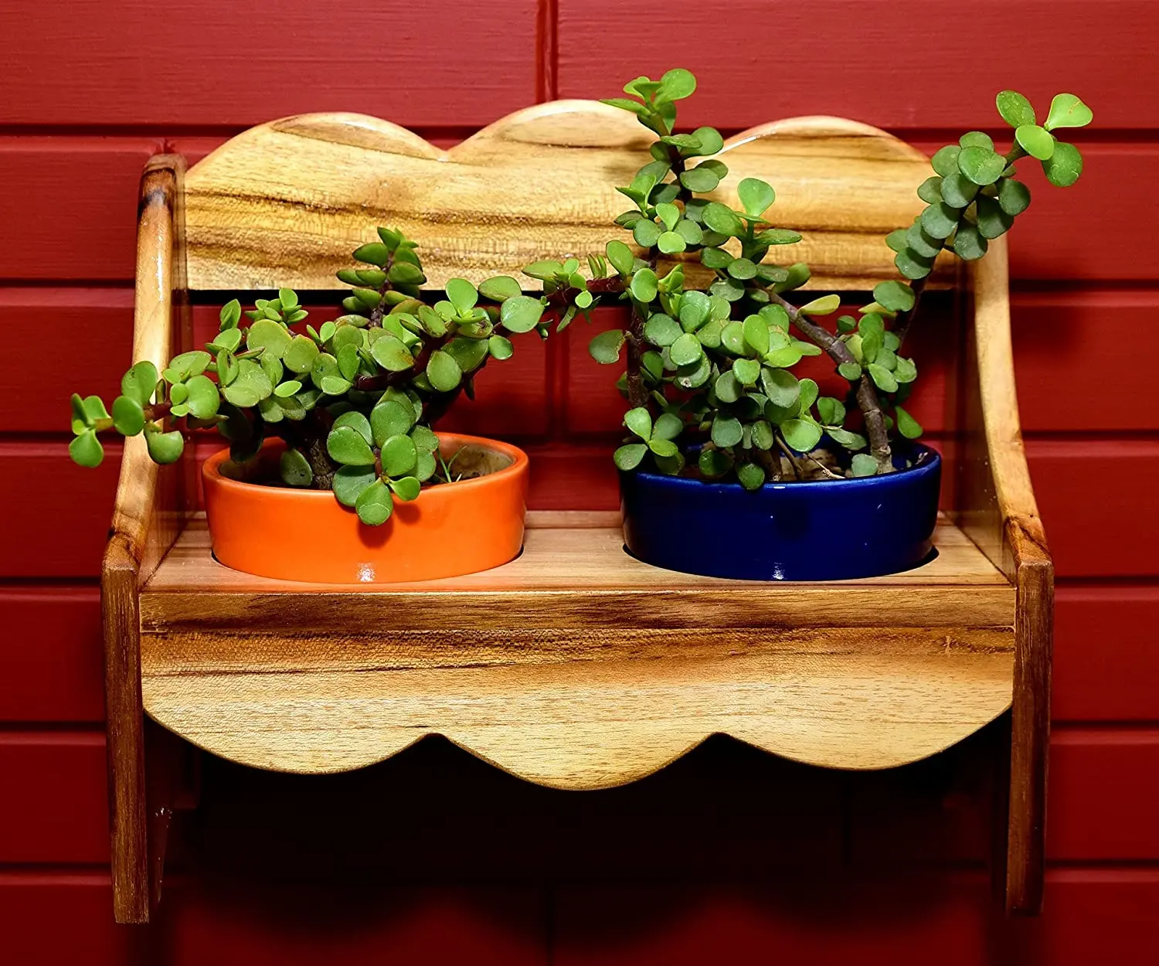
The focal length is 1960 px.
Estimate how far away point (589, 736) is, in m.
0.755
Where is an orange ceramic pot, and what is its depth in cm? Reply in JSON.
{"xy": [359, 546], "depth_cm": 75.5}
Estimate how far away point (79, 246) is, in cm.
88.0
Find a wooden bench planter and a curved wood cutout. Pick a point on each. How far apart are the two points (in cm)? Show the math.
Wooden bench planter: at (575, 588), depth ≈ 74.9 cm
Curved wood cutout: at (579, 660), depth ≈ 75.1 cm
Offset in the image plane ≈ 2.8 cm
Depth offset = 75.1 - 74.9 = 0.2 cm
Straight-line distance = sqrt(offset in the image plane^2 + depth offset^2) = sqrt(2.8^2 + 0.2^2) = 2.8 cm
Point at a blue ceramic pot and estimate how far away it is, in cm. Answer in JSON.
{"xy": [785, 523], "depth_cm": 76.1}
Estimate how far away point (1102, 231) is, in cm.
89.6
